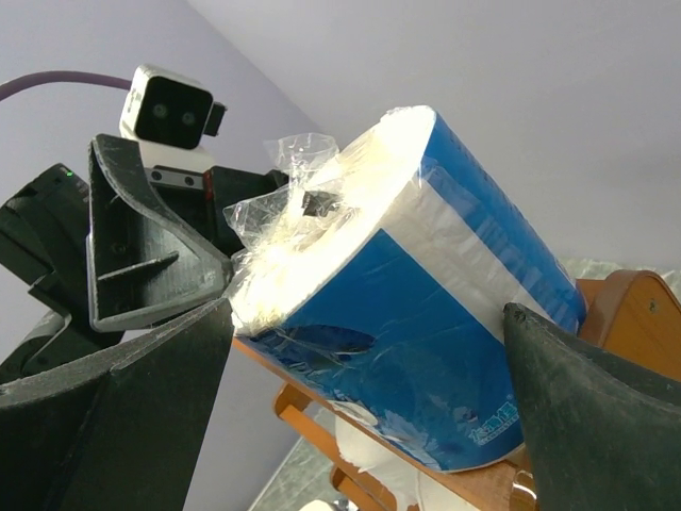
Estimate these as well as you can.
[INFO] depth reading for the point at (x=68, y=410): 8cm.
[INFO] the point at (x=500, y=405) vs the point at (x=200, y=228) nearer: The point at (x=500, y=405).
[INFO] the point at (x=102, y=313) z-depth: 22cm.
